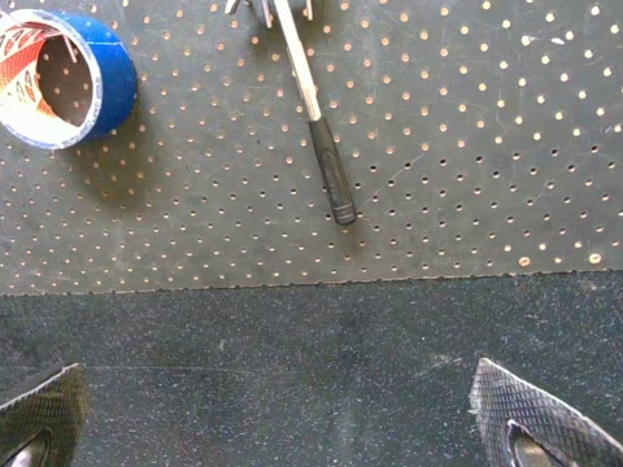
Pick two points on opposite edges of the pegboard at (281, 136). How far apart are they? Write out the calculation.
Real span ≈ 20.5 cm
Edge pixels: (281, 36), (281, 283)
Span in pixels = 283 - 36 = 247 px
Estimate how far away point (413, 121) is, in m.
0.31
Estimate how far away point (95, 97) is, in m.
0.29
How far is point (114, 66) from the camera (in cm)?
30.1
